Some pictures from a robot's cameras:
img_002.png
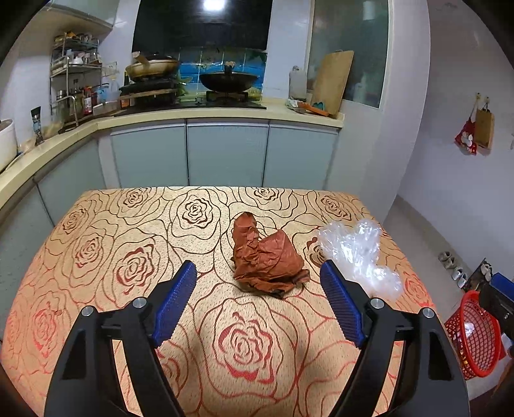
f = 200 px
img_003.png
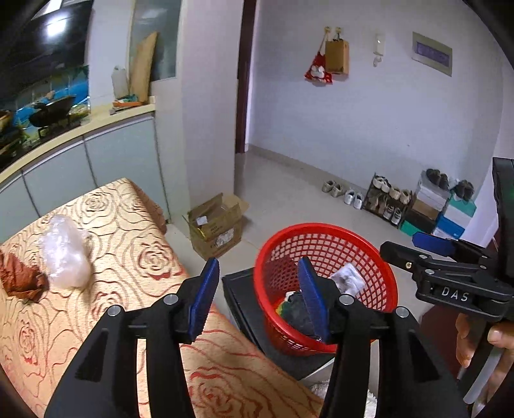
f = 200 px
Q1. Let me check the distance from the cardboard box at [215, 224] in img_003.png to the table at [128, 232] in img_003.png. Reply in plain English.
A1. Estimated: 692 millimeters.

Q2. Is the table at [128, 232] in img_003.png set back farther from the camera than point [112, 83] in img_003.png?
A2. No.

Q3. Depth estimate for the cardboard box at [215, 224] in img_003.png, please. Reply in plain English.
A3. That's 947 millimeters.

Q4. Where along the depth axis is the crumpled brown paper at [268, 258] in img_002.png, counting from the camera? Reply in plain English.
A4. The camera is 184 millimeters from the crumpled brown paper at [268, 258] in img_002.png.

